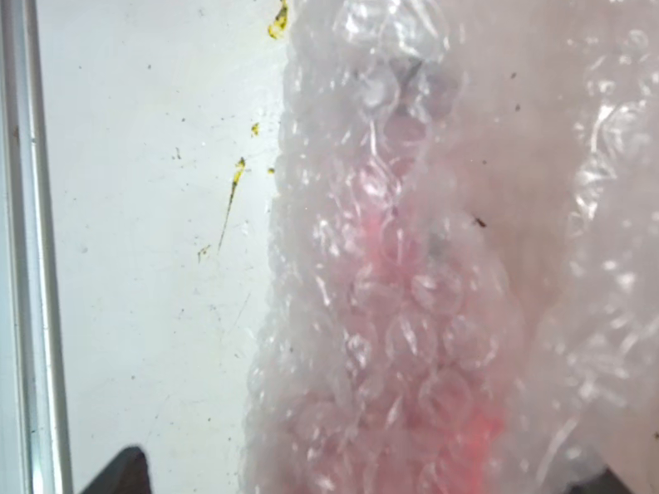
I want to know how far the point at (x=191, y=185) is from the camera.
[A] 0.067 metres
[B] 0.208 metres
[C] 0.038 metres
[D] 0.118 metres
[B] 0.208 metres
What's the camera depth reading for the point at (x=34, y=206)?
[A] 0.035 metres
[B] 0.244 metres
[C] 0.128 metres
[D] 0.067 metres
[B] 0.244 metres
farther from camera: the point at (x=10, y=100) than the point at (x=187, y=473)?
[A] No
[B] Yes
[B] Yes
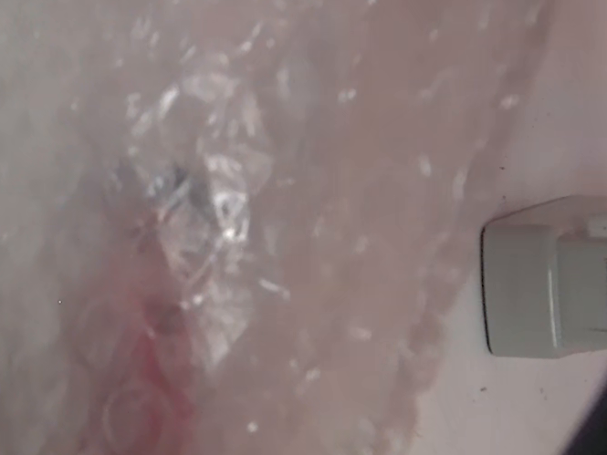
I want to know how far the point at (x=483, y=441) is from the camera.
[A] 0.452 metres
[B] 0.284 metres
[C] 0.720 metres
[B] 0.284 metres
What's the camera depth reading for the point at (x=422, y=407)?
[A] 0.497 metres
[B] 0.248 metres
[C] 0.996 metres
[B] 0.248 metres
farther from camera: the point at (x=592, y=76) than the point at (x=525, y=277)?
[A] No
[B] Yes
[B] Yes
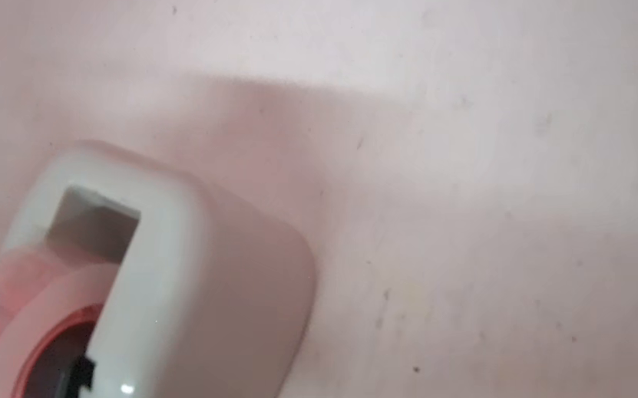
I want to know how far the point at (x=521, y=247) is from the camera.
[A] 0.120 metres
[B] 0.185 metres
[A] 0.120 metres
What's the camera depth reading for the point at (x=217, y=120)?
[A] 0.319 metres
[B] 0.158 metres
[B] 0.158 metres
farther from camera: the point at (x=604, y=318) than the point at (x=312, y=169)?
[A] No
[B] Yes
[A] No
